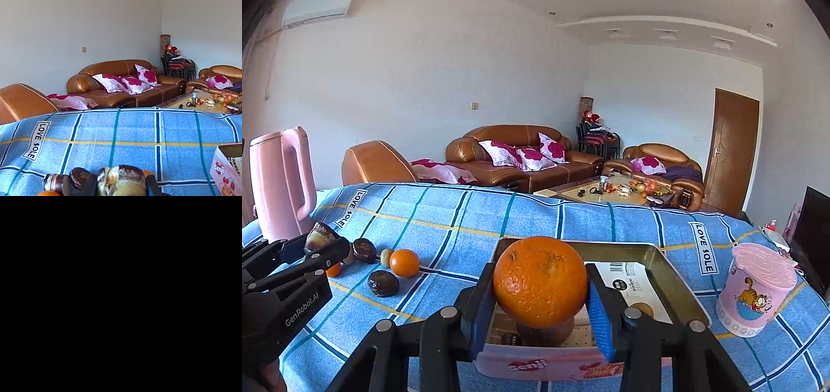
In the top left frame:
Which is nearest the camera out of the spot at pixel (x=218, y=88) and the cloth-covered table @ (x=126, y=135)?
That's the cloth-covered table @ (x=126, y=135).
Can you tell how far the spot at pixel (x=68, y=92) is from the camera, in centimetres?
Estimated at 245.3 centimetres.
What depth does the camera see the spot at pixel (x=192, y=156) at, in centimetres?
26.2 centimetres, roughly.
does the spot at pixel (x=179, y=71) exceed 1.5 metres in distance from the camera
Yep
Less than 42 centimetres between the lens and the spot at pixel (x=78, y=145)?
Yep
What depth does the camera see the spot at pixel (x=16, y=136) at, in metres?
It's roughly 0.323 metres from the lens.
